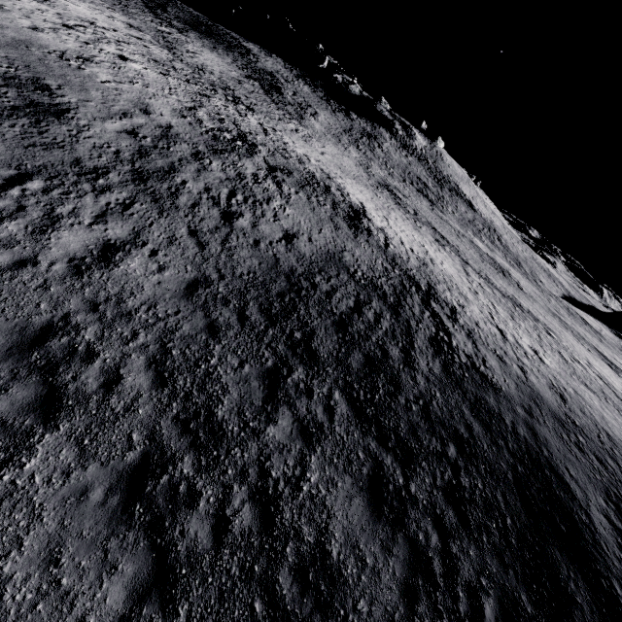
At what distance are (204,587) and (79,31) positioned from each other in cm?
2984

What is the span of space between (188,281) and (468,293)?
20.4 m

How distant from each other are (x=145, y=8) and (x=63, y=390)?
63.6m

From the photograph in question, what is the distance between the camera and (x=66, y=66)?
15.6m

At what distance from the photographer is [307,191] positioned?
21.2m

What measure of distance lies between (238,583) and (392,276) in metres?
15.3

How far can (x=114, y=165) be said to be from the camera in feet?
41.0

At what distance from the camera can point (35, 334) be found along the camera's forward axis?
725cm

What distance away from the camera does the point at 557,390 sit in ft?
57.2

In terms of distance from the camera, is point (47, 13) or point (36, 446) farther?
point (47, 13)

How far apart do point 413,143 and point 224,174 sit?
249 ft

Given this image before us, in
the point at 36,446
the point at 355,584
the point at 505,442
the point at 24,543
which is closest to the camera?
the point at 24,543

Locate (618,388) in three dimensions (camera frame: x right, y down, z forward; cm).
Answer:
(2701, 679, 2731)

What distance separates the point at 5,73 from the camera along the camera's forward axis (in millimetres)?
12688

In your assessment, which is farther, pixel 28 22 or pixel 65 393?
pixel 28 22

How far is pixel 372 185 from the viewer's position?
131ft

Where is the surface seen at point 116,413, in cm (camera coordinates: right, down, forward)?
(-435, 229, 695)

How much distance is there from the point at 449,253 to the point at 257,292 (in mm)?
27665

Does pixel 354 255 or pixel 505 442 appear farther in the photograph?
pixel 354 255

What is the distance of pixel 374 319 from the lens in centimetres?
1389

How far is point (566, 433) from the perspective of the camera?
1423 cm

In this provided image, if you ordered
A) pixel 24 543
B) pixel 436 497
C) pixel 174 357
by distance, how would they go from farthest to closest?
1. pixel 436 497
2. pixel 174 357
3. pixel 24 543

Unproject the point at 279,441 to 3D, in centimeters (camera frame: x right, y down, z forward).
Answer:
(-83, 343, 816)
